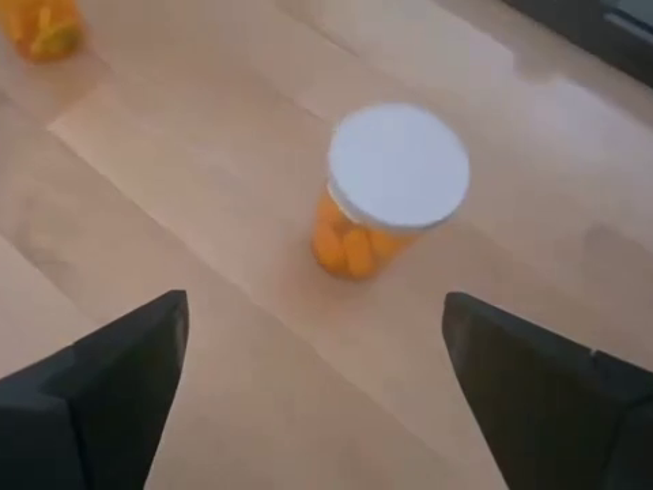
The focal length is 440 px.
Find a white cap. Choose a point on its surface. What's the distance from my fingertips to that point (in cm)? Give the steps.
Where the fingertips would meet: at (314, 319), depth ≈ 10.9 cm
White cap: at (399, 162), depth ≈ 14.3 cm
Ahead = object depth - fingertip depth = 14.3 - 10.9 = 3.4 cm
Right of the fingertips ≈ 3.1 cm
Down from the fingertips ≈ -4.5 cm
Total distance = √(ahead² + right² + down²) = √(3.4² + 3.1² + (-4.5)²) = 6.4 cm
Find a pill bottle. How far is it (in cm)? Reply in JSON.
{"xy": [38, 22], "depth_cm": 21.5}
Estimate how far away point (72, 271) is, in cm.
18.9
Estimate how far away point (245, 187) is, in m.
0.213
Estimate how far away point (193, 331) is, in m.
0.185
